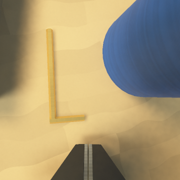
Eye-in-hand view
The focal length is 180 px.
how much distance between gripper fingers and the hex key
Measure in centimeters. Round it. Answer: 5
